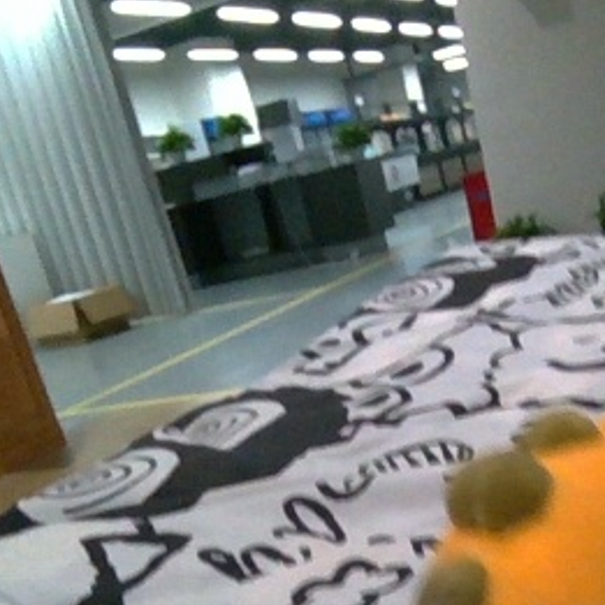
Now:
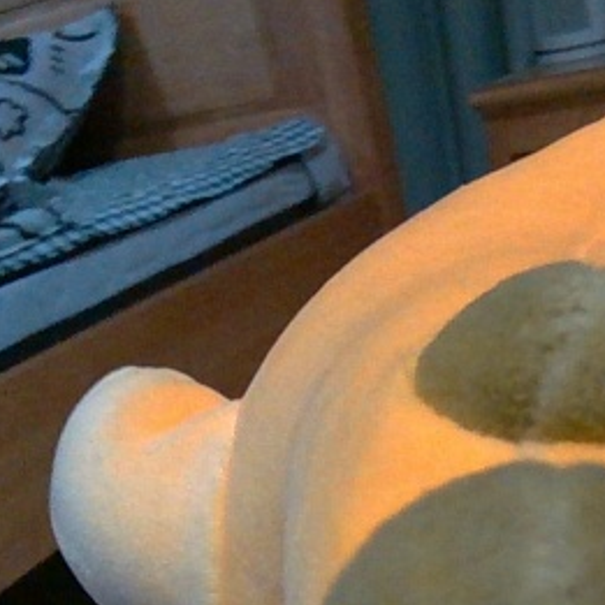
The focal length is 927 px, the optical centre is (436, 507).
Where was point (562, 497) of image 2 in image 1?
moved
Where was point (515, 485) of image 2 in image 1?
moved
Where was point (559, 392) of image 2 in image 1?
moved
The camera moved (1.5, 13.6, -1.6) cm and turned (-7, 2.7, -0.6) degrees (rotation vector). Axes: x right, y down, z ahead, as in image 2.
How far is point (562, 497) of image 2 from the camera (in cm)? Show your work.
In image 1: it moved, so can't triangulate
Depth ≈ 6.7 cm
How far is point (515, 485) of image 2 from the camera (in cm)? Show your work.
In image 1: it moved, so can't triangulate
Depth ≈ 6.7 cm
